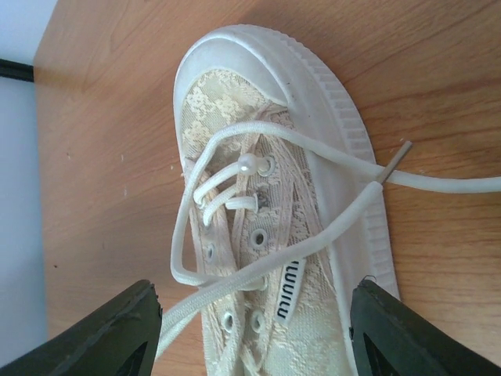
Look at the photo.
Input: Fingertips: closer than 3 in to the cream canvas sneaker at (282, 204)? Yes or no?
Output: Yes.
